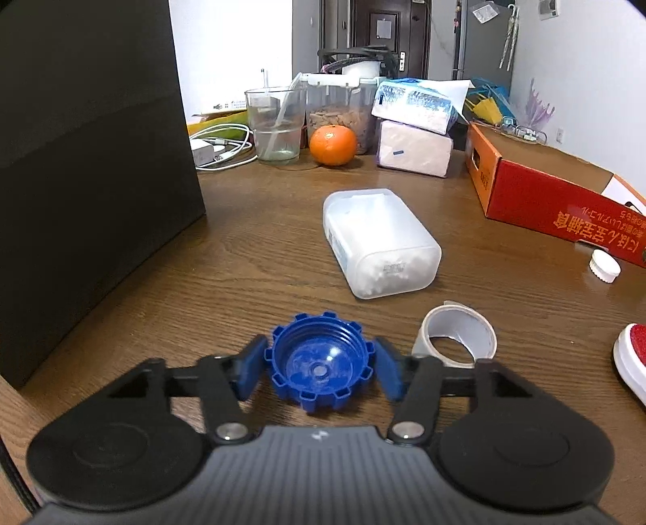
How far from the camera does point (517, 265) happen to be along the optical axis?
23.3cm

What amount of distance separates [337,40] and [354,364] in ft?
14.062

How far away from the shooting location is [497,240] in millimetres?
263

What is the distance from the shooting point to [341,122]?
0.415 m

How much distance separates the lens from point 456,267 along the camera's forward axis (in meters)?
0.230

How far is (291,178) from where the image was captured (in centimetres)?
36.3

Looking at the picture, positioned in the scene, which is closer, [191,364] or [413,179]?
[191,364]

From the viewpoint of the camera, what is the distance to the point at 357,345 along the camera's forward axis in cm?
14.5

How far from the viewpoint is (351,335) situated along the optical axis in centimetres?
14.8

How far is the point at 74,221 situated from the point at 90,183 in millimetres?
29

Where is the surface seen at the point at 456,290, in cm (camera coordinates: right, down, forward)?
(10.0, 1.6, 20.9)

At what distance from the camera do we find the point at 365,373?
135 millimetres

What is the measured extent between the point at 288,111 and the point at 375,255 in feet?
0.902

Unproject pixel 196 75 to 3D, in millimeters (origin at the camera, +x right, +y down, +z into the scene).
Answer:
(-1224, -1893, 2326)

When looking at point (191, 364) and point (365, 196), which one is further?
point (365, 196)

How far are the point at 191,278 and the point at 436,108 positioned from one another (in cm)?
34.2

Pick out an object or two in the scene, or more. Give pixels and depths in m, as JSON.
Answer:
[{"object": "blue ribbed bottle cap", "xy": [319, 365], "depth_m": 0.144}, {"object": "tape roll", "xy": [456, 335], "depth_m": 0.168}, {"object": "tall black box", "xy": [80, 161], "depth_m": 0.147}, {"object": "translucent cotton-swab box", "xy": [379, 246], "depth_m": 0.190}, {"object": "red cardboard box", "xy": [545, 194], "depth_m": 0.250}, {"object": "wooden table", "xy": [242, 258], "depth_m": 0.237}]

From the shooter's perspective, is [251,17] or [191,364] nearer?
[191,364]
